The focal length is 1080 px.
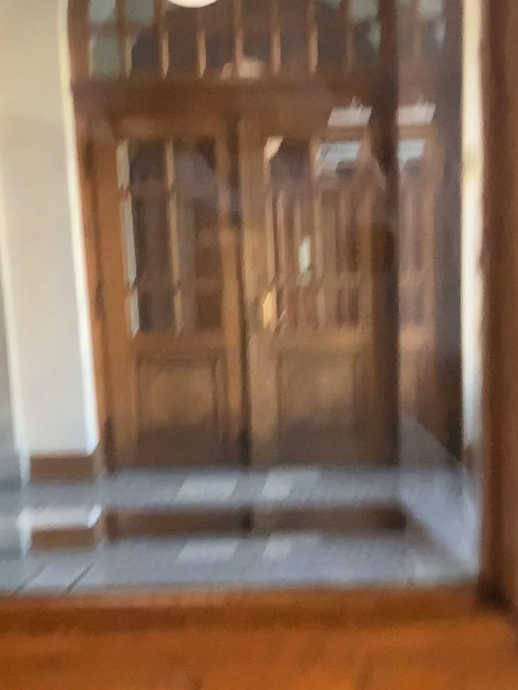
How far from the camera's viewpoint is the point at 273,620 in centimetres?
27

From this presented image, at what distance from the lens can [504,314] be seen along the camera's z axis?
26 centimetres

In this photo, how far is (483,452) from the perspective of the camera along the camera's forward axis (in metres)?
0.26

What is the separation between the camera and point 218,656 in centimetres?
27

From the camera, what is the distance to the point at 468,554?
307mm

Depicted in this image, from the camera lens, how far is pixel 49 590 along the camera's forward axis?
11.4 inches

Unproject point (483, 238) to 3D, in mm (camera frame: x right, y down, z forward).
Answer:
(53, -25, 256)

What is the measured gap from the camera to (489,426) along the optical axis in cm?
26

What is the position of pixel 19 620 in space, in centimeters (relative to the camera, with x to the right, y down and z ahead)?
(-6, 7, 28)

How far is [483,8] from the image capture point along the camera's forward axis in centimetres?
25

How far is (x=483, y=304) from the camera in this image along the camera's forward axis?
0.26 meters
